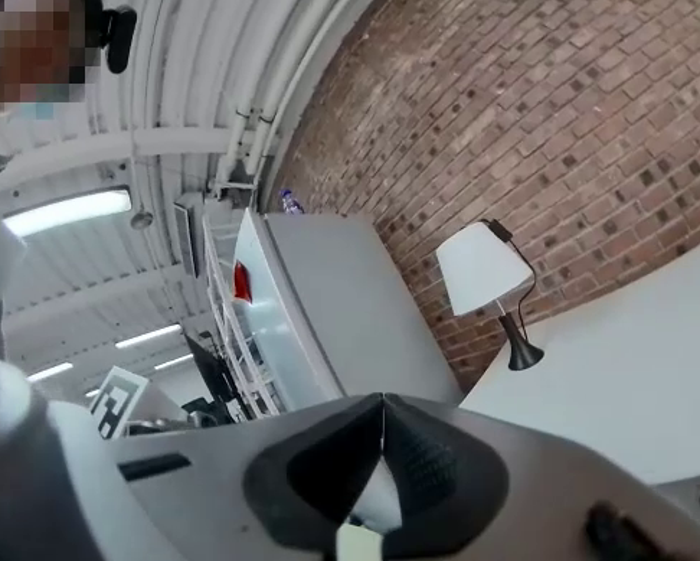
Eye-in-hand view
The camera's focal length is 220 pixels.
- Is the spot at (372, 120) at a shallower depth than the spot at (379, 329)?
[A] Yes [B] No
- [B]
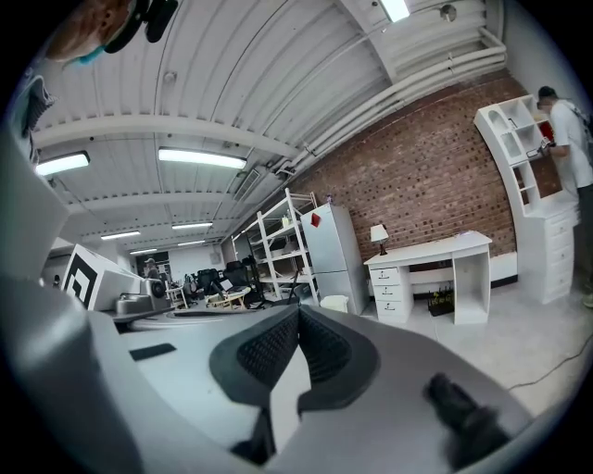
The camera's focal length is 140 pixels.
- Is the spot at (292, 291) at a shallower depth than the spot at (246, 285)?
[A] Yes [B] No
- [A]
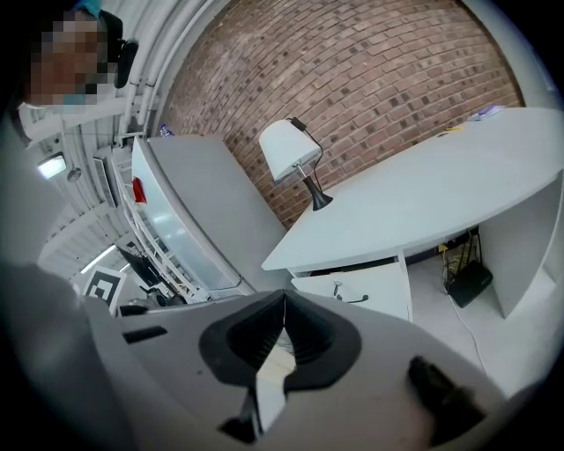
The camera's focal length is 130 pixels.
- Is the spot at (236, 247) at a shallower depth than the spot at (366, 258)?
[A] Yes [B] No
- [B]
